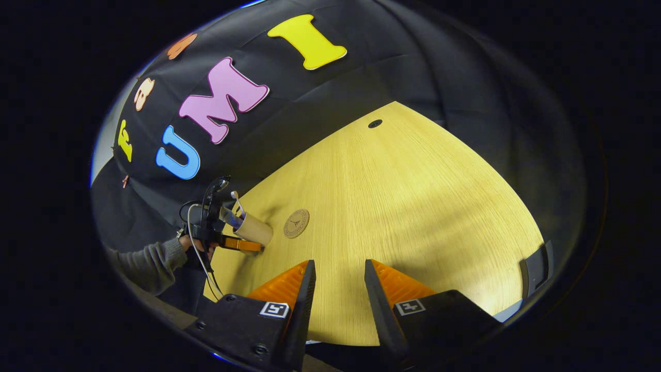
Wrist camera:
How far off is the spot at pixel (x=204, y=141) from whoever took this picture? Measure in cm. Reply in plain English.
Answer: The depth is 57.9 centimeters.
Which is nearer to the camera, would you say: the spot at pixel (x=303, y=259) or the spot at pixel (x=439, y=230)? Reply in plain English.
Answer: The spot at pixel (x=439, y=230) is closer to the camera.
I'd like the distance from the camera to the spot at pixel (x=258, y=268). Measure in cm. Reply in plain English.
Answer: I'd estimate 37.7 centimeters.
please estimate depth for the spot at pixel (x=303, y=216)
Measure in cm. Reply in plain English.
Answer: Around 40.3 centimeters.
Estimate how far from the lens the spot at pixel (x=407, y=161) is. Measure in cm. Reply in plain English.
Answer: 30.3 centimeters from the camera.
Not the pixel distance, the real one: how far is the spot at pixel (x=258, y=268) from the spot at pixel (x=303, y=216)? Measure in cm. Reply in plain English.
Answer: ~21.7 centimeters
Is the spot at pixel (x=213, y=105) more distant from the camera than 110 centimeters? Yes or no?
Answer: No.
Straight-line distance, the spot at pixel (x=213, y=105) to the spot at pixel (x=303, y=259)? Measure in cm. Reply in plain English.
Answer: 71.1 centimeters or so.
